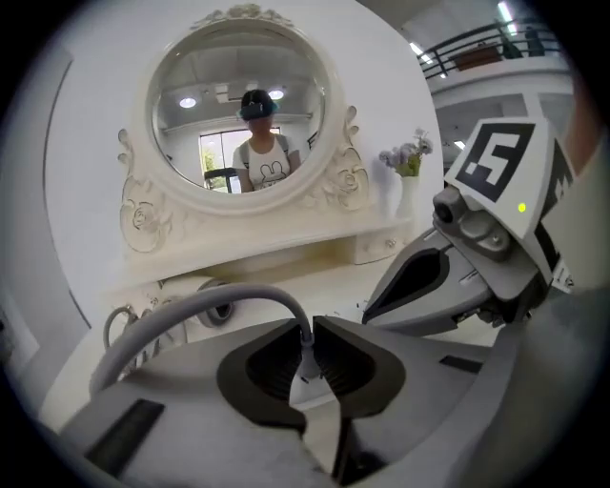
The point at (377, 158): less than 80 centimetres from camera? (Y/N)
Y
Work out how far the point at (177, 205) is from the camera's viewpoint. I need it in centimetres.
24.5 centimetres
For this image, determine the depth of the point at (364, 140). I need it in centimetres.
36.3 centimetres
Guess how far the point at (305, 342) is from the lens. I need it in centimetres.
9.6 centimetres
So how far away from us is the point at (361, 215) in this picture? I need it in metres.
0.411 metres
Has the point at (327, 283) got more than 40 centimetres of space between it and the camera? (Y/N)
N
